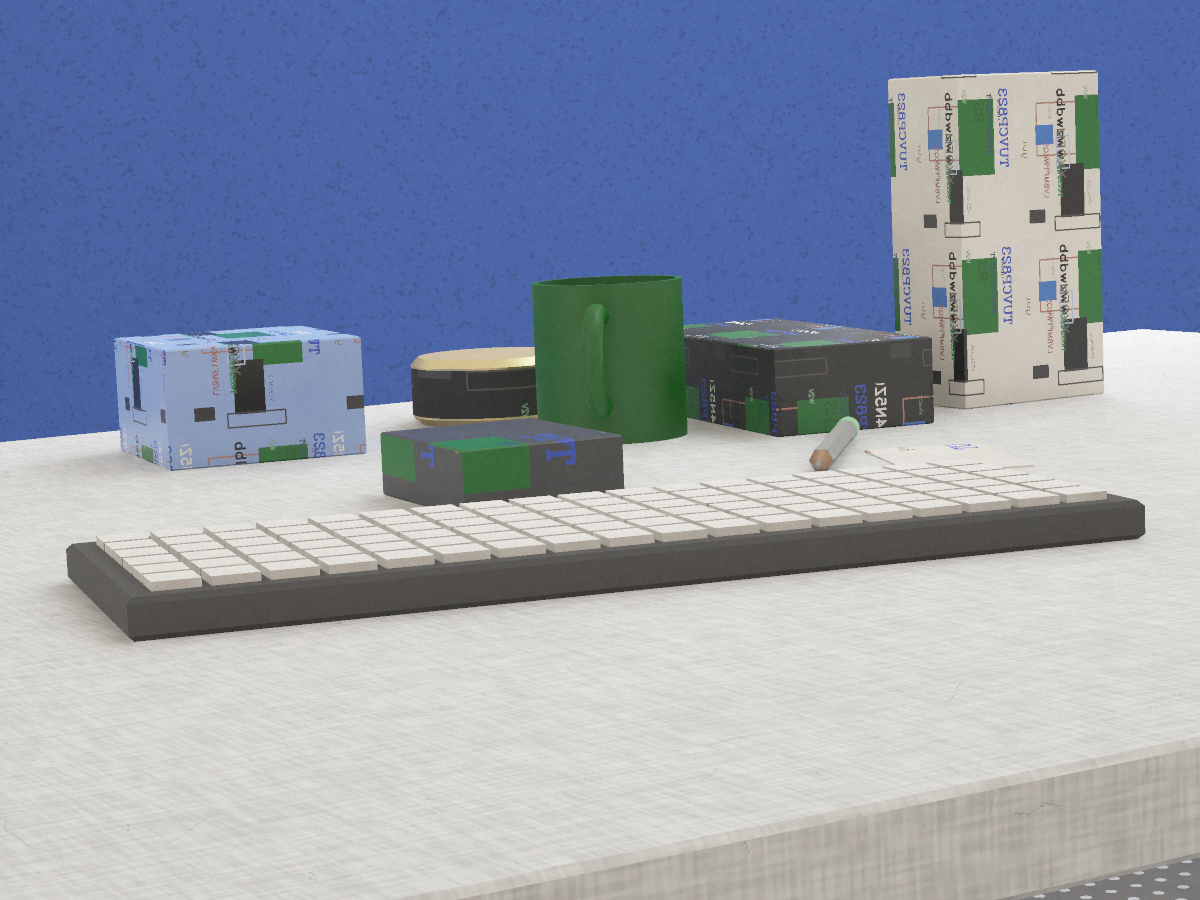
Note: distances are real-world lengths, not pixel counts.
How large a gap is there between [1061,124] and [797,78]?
358.7 centimetres

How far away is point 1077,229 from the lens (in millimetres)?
1407

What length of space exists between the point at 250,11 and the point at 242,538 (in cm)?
397.8

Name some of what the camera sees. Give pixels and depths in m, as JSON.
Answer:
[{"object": "can", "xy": [474, 386], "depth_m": 1.385}, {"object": "keyboard", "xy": [581, 545], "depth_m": 0.886}]

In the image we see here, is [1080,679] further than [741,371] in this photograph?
No

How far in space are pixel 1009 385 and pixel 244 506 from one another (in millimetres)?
450

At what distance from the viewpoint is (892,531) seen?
91.3 cm

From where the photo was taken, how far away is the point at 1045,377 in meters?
1.404

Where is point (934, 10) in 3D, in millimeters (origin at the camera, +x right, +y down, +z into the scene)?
(618, -812, 4967)

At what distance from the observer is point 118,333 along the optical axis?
189.69 inches

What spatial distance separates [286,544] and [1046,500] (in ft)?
0.870

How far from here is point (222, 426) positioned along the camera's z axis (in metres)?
1.269

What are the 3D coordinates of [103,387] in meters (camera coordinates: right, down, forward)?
(-0.892, -0.112, 4.825)

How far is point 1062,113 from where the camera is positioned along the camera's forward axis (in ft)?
4.579

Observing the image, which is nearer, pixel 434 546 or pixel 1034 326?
pixel 434 546

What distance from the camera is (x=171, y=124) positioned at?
4.790m

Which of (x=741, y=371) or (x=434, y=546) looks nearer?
(x=434, y=546)

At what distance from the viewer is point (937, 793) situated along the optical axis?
23.97 inches
